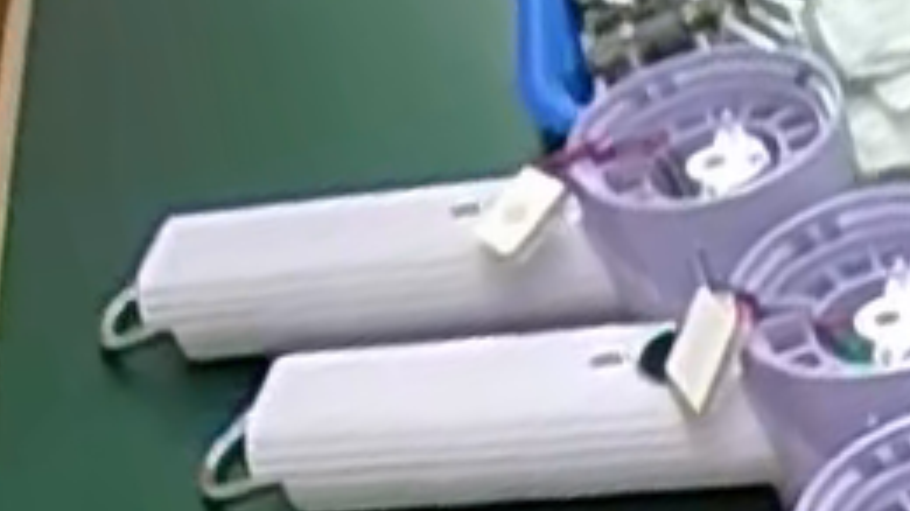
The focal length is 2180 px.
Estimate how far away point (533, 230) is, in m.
0.488
